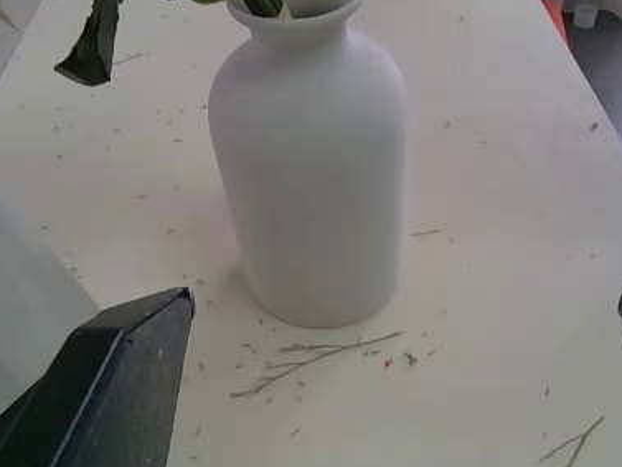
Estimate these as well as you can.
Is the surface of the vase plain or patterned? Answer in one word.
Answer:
Plain
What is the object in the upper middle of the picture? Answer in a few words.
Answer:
A white vase
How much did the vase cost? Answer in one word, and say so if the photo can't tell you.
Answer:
Unknown
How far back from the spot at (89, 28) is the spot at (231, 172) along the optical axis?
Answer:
1.3 inches.
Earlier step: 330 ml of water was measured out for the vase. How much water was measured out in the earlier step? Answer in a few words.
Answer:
330 ml of water
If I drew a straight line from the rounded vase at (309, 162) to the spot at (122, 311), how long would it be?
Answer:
5.7 inches.
